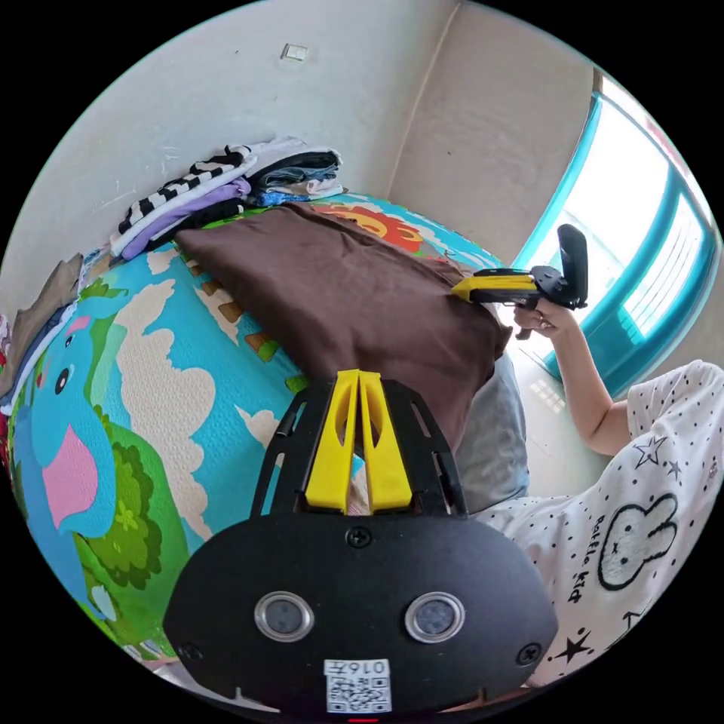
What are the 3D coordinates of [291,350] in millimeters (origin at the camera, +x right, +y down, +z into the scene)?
(-92, -23, 258)

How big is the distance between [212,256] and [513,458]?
80.2 cm

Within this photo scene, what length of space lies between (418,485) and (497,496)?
516 millimetres

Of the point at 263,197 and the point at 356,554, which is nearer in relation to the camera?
the point at 356,554

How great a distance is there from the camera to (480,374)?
325 millimetres

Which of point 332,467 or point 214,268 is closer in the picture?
point 332,467

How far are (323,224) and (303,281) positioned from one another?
0.312 m

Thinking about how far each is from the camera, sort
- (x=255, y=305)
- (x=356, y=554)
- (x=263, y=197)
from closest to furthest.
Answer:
(x=356, y=554), (x=255, y=305), (x=263, y=197)

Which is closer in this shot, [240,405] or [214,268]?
[240,405]

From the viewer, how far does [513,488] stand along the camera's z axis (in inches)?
15.50

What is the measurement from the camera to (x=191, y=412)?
0.197 metres

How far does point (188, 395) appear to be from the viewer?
20.6 centimetres

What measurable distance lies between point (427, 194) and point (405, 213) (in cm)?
128.7

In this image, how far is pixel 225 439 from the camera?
7.57 inches

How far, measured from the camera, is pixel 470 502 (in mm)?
413

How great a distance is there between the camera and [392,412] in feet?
0.304

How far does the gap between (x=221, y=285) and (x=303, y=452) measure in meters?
0.400

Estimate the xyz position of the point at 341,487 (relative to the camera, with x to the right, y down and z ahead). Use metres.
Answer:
(-0.008, 0.040, 0.064)

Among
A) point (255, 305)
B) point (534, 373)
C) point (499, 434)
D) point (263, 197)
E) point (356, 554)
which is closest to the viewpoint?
point (356, 554)

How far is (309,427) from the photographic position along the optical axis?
8.4 centimetres

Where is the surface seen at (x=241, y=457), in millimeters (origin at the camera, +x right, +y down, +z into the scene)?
(-127, 92, 187)

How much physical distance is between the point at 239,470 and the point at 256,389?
0.310 ft

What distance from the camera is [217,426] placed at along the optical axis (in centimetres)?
19.7
